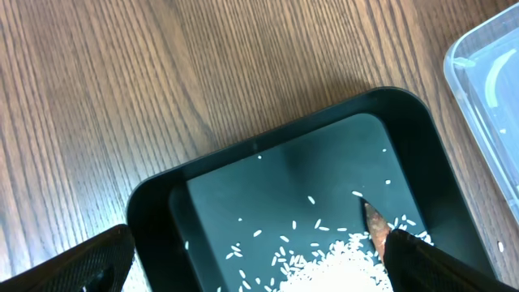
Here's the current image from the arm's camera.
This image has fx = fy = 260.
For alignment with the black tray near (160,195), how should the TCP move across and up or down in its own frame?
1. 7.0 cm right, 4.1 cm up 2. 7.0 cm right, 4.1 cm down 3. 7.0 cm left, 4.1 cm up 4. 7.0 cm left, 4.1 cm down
4.
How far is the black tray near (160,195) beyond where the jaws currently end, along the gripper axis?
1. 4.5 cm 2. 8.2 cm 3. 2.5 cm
2.
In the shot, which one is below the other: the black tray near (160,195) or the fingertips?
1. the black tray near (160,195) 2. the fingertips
2.
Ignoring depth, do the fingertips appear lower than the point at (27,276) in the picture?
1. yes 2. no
2.
